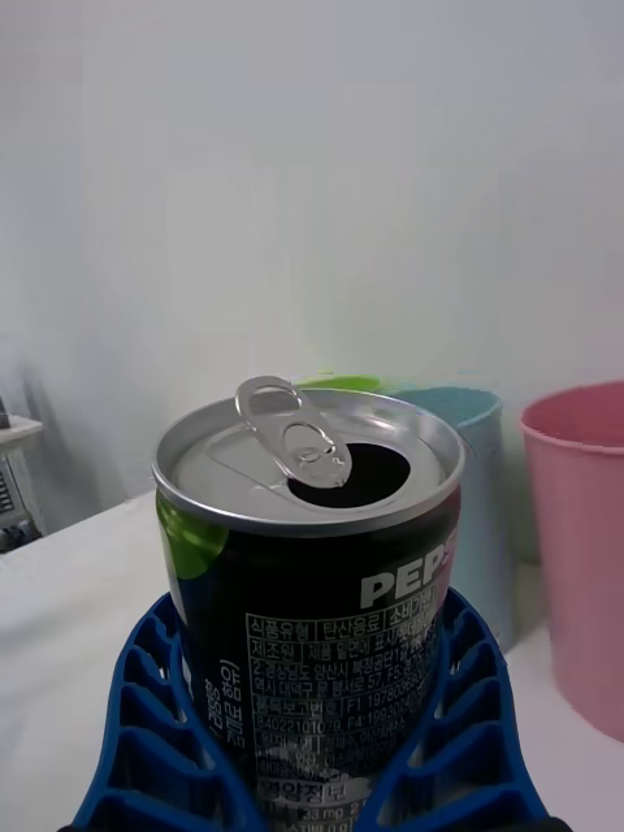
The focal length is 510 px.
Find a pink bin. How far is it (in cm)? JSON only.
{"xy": [586, 546], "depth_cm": 31.7}
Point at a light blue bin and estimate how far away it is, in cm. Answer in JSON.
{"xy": [475, 508], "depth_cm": 41.3}
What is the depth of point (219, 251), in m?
0.802
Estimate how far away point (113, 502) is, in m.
1.584
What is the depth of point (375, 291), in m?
0.611
